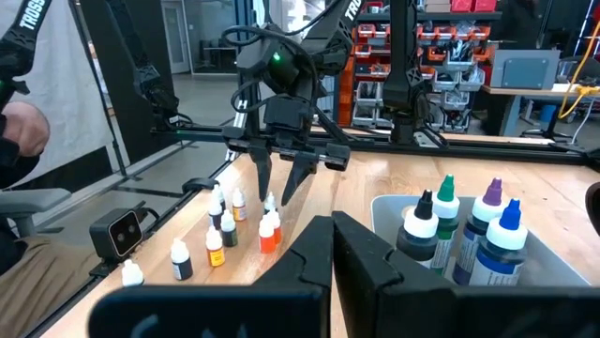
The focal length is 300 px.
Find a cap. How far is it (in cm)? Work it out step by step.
Location: (507, 233)
Edges: (501, 217), (525, 241)
Size in the image = √((525 - 501)² + (241 - 217)²) = 34 px
True size ≈ 2.6 cm
Depth = focal length × true size / size in the image = 300 × 2.6 / 34 = 22.9 cm
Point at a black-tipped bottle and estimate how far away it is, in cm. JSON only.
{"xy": [417, 238], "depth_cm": 26.6}
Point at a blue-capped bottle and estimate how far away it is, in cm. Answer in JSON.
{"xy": [501, 256], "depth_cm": 24.6}
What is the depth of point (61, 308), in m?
0.295
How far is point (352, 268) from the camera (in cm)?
7.7
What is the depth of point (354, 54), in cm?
226.9
